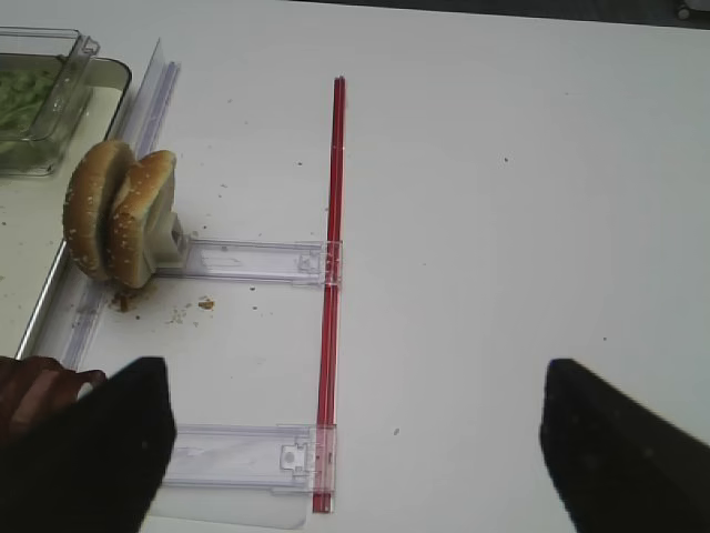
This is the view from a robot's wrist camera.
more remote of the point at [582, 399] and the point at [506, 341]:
the point at [506, 341]
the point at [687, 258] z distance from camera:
17.3 inches
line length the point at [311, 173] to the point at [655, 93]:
14.8 inches
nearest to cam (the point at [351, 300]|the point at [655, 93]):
the point at [351, 300]
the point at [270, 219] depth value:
16.9 inches
